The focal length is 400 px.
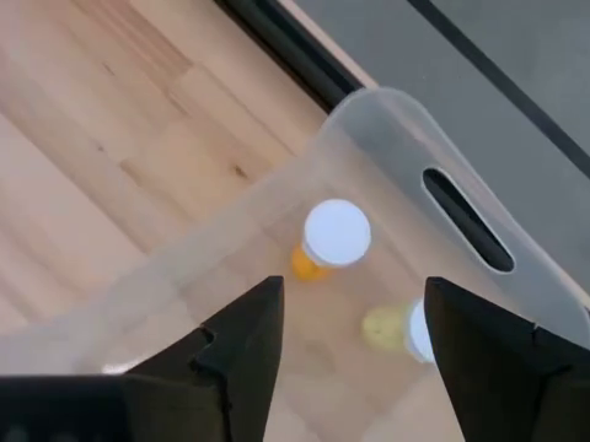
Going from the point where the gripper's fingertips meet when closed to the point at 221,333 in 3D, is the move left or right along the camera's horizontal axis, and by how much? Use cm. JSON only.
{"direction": "left", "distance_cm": 3.1}

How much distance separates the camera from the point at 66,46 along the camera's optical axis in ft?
0.760

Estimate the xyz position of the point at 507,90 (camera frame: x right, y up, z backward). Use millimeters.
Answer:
(716, 442, -1312)

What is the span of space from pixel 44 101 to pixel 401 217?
8.10 inches

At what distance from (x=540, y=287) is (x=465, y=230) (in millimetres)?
40

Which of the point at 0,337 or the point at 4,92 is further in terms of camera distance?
the point at 4,92

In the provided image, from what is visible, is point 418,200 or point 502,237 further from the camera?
point 418,200

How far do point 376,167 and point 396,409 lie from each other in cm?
13.6

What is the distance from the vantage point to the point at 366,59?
1251 mm

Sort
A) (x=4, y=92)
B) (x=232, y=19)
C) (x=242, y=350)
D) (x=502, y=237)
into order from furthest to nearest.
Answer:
(x=232, y=19), (x=4, y=92), (x=502, y=237), (x=242, y=350)

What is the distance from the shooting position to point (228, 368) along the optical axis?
0.062 m

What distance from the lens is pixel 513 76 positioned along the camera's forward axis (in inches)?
52.38

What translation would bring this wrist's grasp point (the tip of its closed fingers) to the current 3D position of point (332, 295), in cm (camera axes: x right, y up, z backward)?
(0.3, -2.1, -11.1)

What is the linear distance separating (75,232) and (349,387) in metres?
0.160

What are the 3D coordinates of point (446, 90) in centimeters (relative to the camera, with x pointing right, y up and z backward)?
(49.1, 42.3, -127.1)

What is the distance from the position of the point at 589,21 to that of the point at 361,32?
3.103 ft

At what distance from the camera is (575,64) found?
1.395 metres

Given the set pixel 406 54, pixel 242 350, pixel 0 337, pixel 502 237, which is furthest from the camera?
pixel 406 54

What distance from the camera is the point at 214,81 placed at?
0.240 m

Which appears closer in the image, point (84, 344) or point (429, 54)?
point (84, 344)

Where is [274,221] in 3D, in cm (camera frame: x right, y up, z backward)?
(-1.1, 0.0, -22.5)

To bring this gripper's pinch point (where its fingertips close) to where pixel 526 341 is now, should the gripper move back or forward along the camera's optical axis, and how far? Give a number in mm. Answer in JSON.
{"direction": "back", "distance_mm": 41}

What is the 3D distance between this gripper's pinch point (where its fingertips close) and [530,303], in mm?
111

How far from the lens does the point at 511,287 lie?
17.8 centimetres

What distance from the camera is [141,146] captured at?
22.4cm

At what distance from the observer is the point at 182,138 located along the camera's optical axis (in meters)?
0.229

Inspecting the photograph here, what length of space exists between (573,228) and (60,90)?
1410 millimetres
